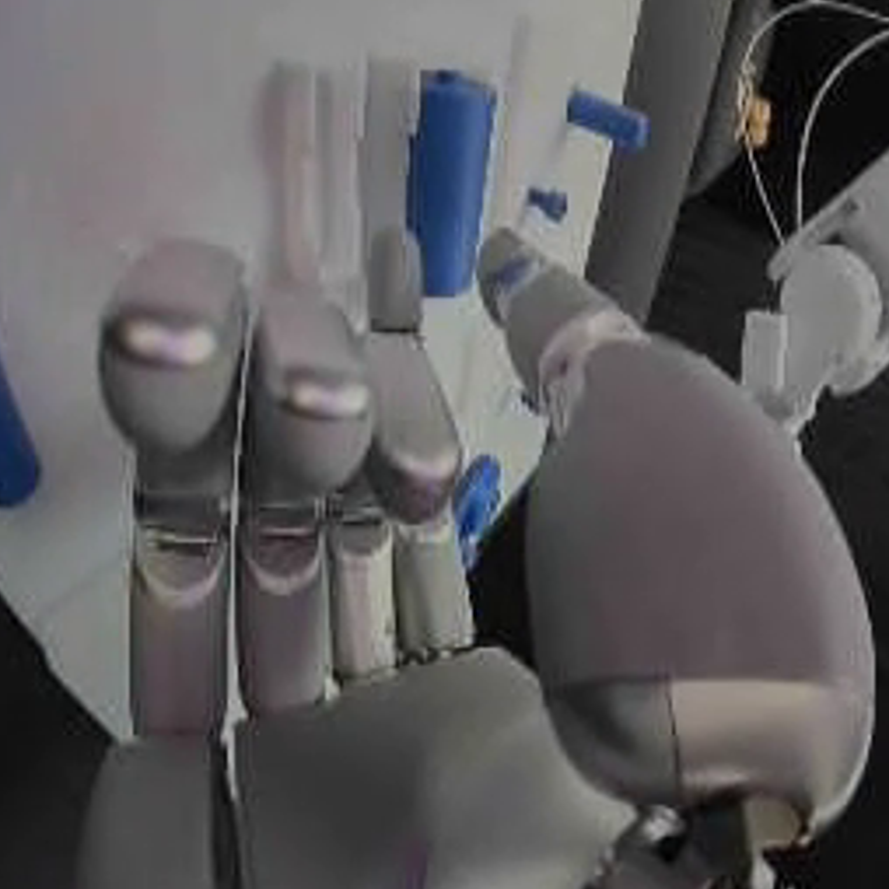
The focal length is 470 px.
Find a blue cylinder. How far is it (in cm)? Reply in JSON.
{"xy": [456, 113], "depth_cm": 13.2}
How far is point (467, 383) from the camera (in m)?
0.271
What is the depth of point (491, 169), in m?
0.203
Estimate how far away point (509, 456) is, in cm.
39.8
